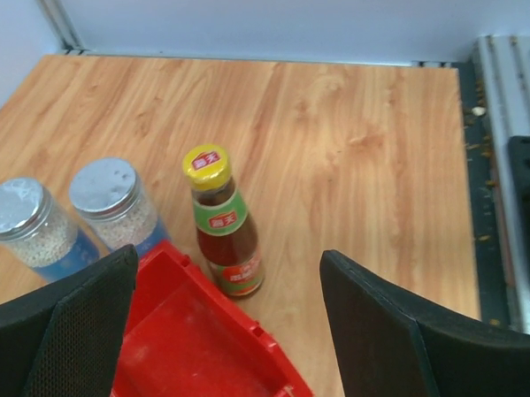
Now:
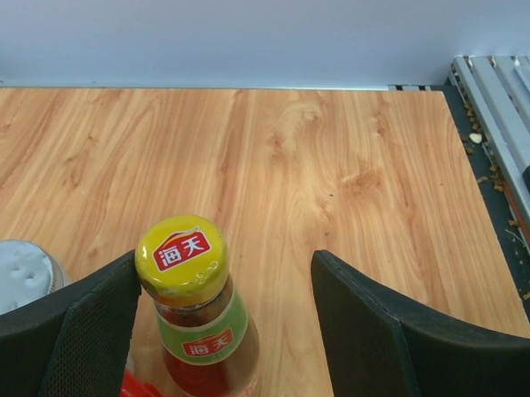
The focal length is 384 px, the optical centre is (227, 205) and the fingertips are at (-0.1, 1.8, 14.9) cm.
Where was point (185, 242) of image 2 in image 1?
[208, 156]
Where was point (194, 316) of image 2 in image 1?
[213, 199]
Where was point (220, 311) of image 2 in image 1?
[228, 198]
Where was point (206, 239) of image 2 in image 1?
[218, 155]
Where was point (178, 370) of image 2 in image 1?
[205, 240]
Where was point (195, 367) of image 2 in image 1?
[213, 237]
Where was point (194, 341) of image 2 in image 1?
[213, 217]
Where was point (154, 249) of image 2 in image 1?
[192, 160]
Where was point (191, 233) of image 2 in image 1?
[211, 152]
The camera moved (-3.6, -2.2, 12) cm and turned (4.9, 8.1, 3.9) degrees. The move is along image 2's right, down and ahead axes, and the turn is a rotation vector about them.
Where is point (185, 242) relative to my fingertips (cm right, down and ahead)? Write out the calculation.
Match in image 1: (208, 156)
Lens distortion: small
Without the rotation = (208, 156) rotated by (-4.9, -8.1, -3.9) degrees = (151, 192)
Shift in y = 192 − 242 = -50 px
Pixels from centre = 192 − 205 = -13 px
Depth = (focal length × move down − pixels from centre × move ahead) / shift = (384 × (-2.2) − (-13) × 12) / (-50) = (-844.8 − (-156)) / (-50) = -688.8 / (-50) = 13.8 cm
Right of the camera = (x − centre x) × depth / focal length = (185 − 227) × 13.8 / 384 = -1.5 cm
Down from the camera = (y − centre y) × depth / focal length = (242 − 205) × 13.8 / 384 = 1.3 cm
Offset = (right, down, depth) − fingertips = (-1.5, 1.3, 13.8) − (-0.1, 1.8, 14.9) = (-1.4, -0.5, -1.1) cm
Would closing now pinch that exact spot? maybe
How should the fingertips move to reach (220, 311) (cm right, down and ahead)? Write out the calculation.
Match in image 1: (228, 198)
Lens distortion: small
Without the rotation = (228, 198) rotated by (-4.9, -8.1, -3.9) degrees = (174, 233)
Shift in y = 233 − 311 = -78 px
Pixels from centre = 233 − 205 = 28 px
Depth = (focal length × move down − pixels from centre × move ahead) / shift = (384 × (-2.2) − 28 × 12) / (-78) = (-844.8 − 336) / (-78) = -1180.8 / (-78) = 15.1 cm
Right of the camera = (x − centre x) × depth / focal length = (220 − 227) × 15.1 / 384 = -0.3 cm
Down from the camera = (y − centre y) × depth / focal length = (311 − 205) × 15.1 / 384 = 4.2 cm
Offset = (right, down, depth) − fingertips = (-0.3, 4.2, 15.1) − (-0.1, 1.8, 14.9) = (-0.2, 2.4, 0.2) cm
Would closing now pinch that exact spot? maybe
